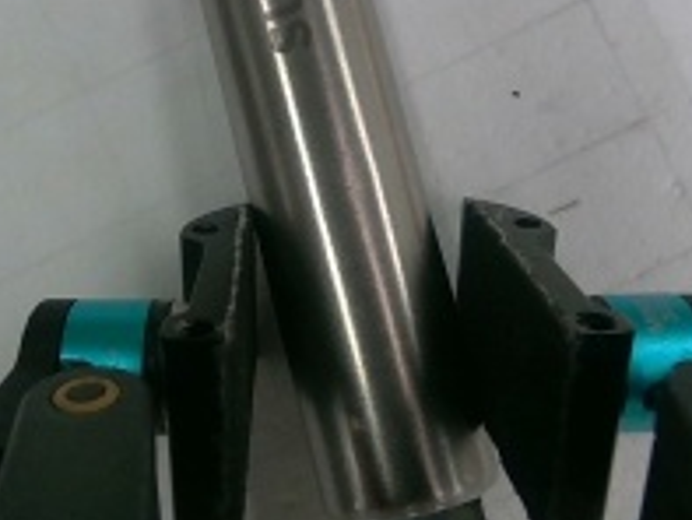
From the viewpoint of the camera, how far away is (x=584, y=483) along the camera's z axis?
0.070 metres

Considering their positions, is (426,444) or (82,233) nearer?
(426,444)

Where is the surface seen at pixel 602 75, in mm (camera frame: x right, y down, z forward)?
(37, -27, 113)

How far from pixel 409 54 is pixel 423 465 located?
0.192 ft

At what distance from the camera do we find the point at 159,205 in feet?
0.358

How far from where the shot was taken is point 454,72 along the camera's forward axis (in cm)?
11.2

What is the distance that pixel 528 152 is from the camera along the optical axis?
112 mm

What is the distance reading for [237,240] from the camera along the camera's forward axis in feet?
0.275

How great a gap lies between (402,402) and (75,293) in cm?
5.2

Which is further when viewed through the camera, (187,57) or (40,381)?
(187,57)

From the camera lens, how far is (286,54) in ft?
0.306

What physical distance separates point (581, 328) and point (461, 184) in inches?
1.91

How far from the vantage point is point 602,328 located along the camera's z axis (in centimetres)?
6.9

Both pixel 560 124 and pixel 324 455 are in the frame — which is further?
pixel 560 124

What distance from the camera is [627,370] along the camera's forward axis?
67mm

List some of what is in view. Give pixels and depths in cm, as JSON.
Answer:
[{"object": "handle", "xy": [328, 117], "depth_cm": 9.0}]

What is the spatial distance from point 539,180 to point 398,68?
26 mm

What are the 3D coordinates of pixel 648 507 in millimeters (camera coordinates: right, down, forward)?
(26, 22, 70)
